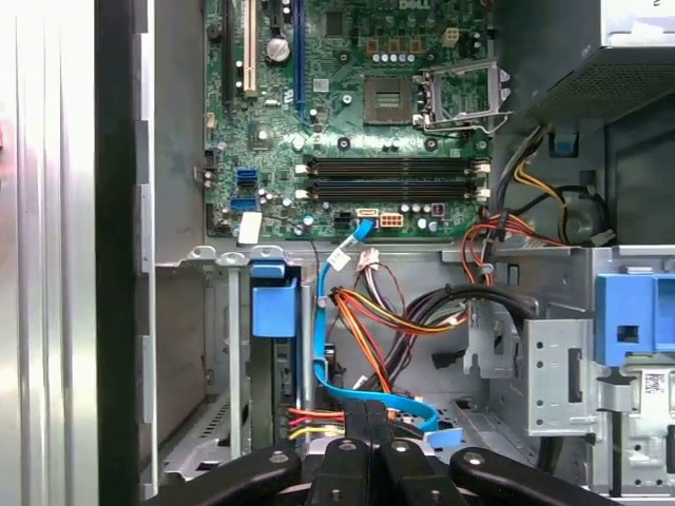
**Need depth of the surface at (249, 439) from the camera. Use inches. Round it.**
Maybe 9 inches.

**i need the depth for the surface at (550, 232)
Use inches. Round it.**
Maybe 15 inches.

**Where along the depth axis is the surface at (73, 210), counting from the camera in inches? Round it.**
The surface at (73, 210) sits about 15 inches away.

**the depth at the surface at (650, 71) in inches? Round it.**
It's 10 inches away.

